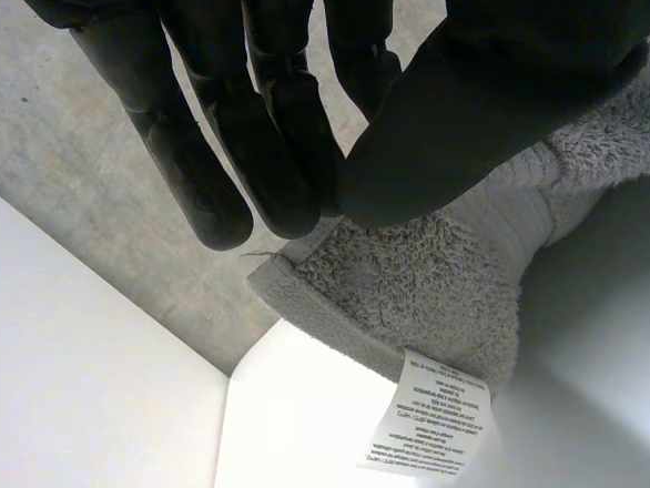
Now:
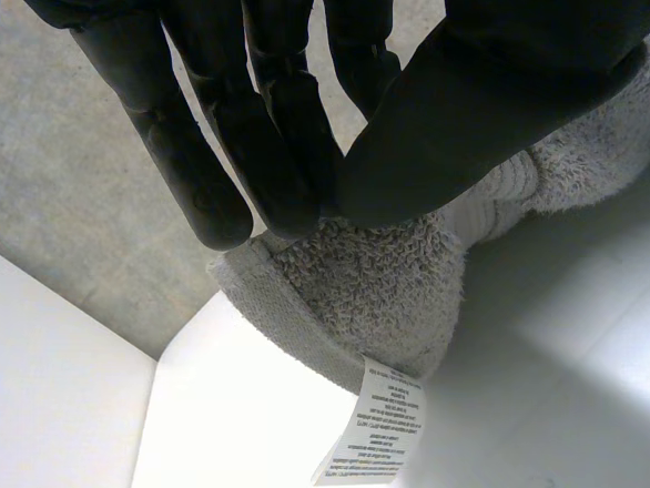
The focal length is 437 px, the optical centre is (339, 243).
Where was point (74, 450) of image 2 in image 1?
[159, 463]
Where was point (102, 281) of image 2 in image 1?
[180, 297]
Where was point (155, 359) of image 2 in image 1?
[227, 376]
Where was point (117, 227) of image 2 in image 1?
[196, 246]
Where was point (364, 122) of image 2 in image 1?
hidden
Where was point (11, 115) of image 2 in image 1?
[108, 141]
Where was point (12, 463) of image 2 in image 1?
[107, 471]
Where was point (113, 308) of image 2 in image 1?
[189, 324]
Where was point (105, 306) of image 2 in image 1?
[182, 321]
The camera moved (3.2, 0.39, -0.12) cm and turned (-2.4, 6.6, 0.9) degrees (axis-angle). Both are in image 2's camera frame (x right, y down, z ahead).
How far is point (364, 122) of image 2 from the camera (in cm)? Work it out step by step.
In image 1: hidden, so can't triangulate
Estimated depth ≈ 68.8 cm
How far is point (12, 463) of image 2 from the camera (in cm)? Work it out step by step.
In image 1: (107, 471)
Lens distortion: small
With the camera's turn undone = (107, 471) rotated by (2.4, -6.6, -0.9) degrees = (48, 467)
Shift in x = 48 - 12 = 36 px
Pixels from centre = 48 - 339 = -291 px
Depth = (focal length × move right - pixels from centre × move ahead) / shift = (437 × 3.2 - (-291) × (-0.12)) / 36 = (1398.4 - 34.92) / 36 = 1363.48 / 36 = 37.9 cm
